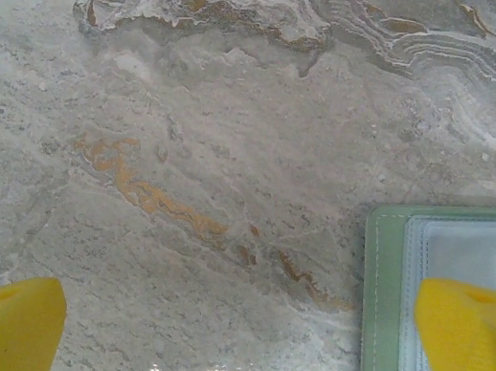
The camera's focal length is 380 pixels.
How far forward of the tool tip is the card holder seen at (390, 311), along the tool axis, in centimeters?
3.0 centimeters
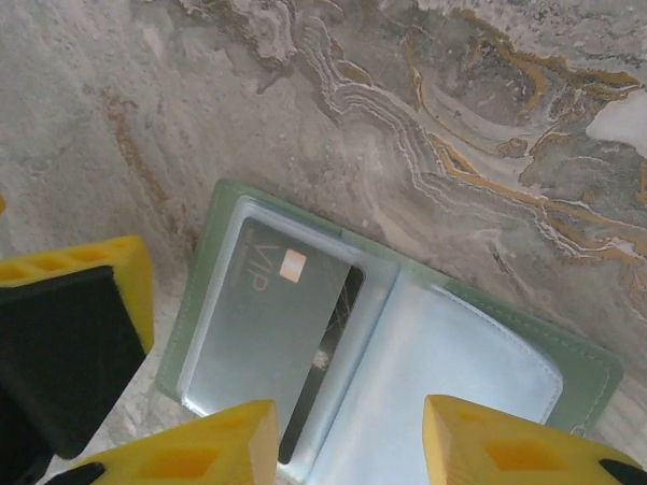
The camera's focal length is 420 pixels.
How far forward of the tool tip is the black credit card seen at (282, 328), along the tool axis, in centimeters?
6.6 centimeters
